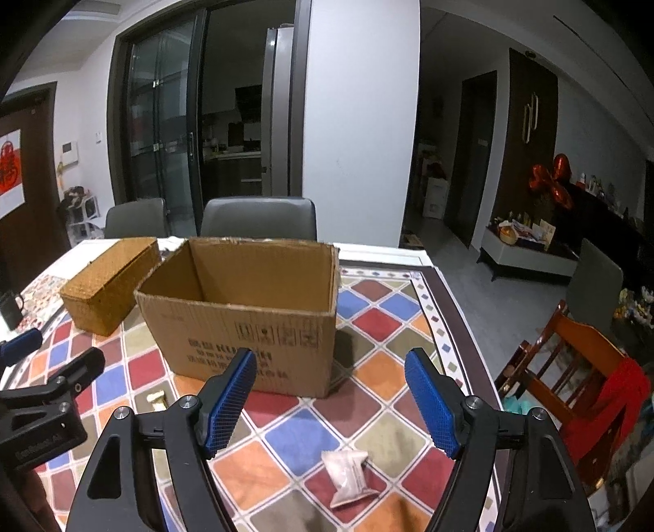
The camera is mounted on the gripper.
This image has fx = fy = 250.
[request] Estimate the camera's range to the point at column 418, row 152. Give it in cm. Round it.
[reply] 328
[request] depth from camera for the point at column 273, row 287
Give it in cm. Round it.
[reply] 38
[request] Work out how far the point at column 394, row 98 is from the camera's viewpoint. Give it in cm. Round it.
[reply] 103
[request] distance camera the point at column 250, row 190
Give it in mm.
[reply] 3229
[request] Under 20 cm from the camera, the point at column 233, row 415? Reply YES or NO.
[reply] YES
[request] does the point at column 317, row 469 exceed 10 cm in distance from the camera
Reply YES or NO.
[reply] YES
